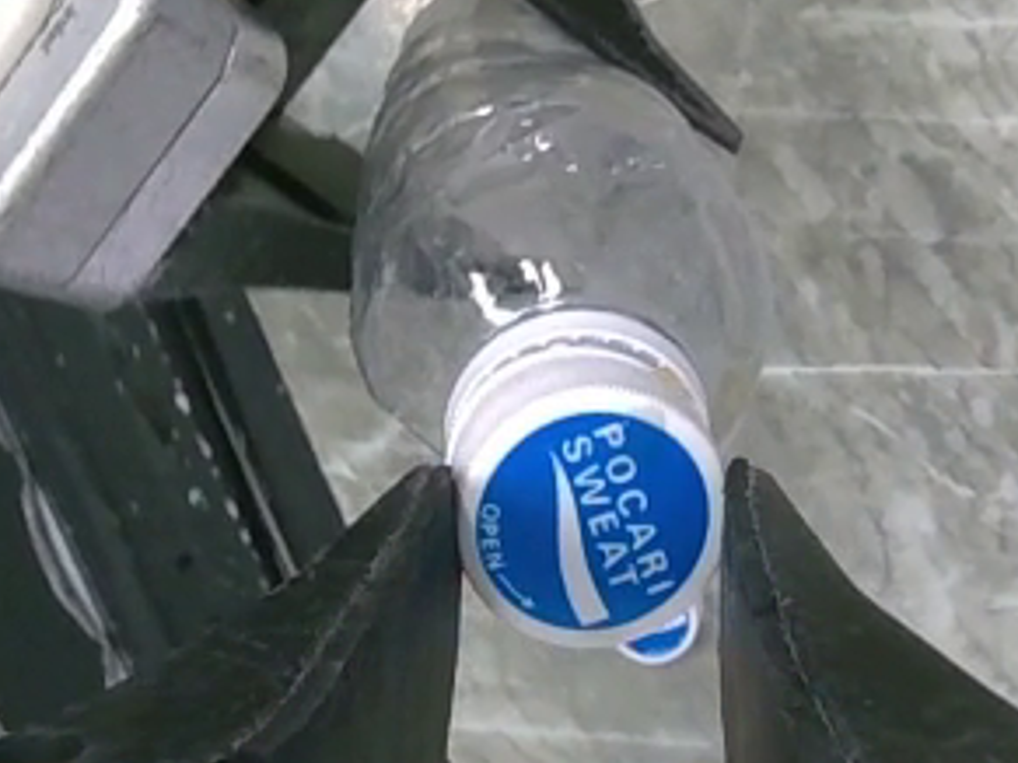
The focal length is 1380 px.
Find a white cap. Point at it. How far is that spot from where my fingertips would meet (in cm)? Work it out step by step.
Where the fingertips would meet: at (585, 502), depth ≈ 14.9 cm
White cap: at (582, 446), depth ≈ 14.0 cm
Forward = object depth - fingertip depth = 14.0 - 14.9 = -0.9 cm
Right of the fingertips ≈ 0.0 cm
Down from the fingertips ≈ -0.7 cm
Total distance = √(forward² + right² + down²) = √((-0.9)² + 0.0² + (-0.7)²) = 1.1 cm
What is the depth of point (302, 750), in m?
0.075
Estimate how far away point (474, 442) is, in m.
0.145
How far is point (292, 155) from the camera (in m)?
0.255
